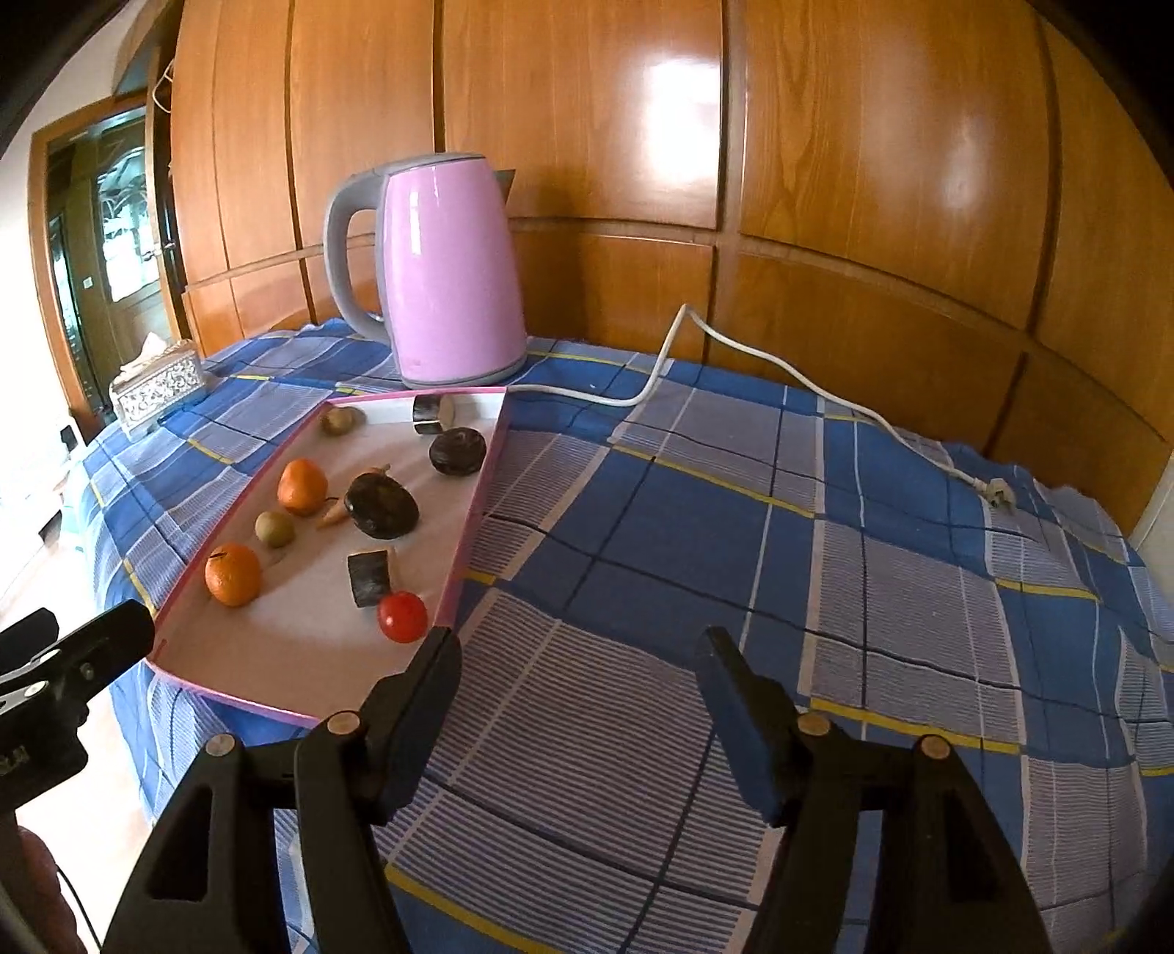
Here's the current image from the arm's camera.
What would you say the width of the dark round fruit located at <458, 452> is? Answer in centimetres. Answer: 4.2 cm
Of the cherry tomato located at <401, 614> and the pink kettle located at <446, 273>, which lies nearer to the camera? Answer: The cherry tomato
